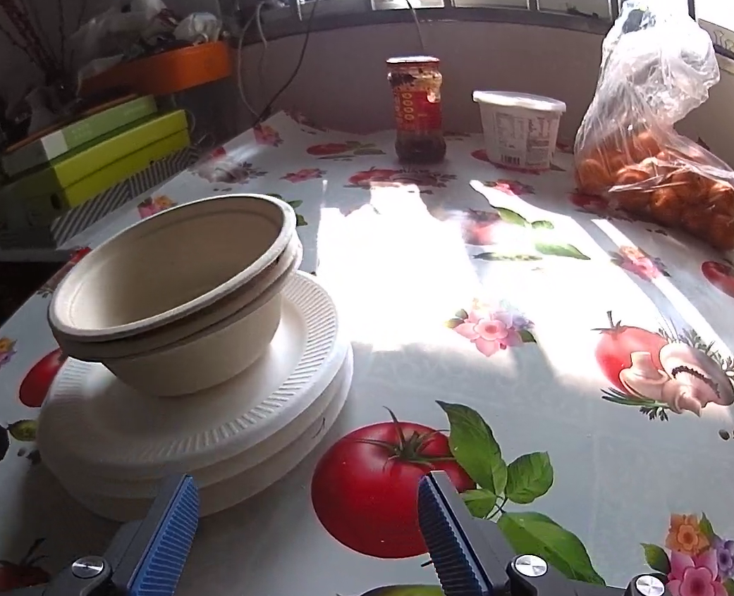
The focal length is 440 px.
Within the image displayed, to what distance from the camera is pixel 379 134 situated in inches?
27.38

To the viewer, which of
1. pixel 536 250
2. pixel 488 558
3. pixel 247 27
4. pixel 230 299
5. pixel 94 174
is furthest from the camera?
pixel 247 27

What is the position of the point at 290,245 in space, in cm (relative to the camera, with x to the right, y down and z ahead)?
(-3.2, -2.3, 18.5)

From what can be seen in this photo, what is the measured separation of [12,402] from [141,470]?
0.604 ft

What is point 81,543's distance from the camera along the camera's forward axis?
5.55 inches

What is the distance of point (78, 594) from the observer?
5.1cm

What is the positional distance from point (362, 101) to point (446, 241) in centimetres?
49.9

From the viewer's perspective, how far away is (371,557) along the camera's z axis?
5.53 inches

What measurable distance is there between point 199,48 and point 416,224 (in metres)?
0.578

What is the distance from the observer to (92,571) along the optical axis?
0.192 feet

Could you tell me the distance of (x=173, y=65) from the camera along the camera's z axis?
2.027 feet

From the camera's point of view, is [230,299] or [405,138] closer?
[230,299]

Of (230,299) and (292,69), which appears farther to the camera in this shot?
(292,69)

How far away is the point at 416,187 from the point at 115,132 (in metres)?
0.465

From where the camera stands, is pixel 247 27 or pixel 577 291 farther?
pixel 247 27

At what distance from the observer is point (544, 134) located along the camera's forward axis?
47.3 centimetres

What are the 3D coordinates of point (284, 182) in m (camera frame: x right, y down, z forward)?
(-0.097, -0.144, 0.514)

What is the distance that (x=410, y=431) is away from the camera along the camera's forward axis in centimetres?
19.1

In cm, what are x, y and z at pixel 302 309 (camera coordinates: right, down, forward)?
(-3.5, 0.6, 23.3)

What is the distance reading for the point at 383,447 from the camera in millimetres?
184

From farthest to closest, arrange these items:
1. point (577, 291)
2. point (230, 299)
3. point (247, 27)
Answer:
point (247, 27)
point (577, 291)
point (230, 299)

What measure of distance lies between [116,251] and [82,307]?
0.049 m

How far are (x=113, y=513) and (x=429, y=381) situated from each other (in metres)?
0.163
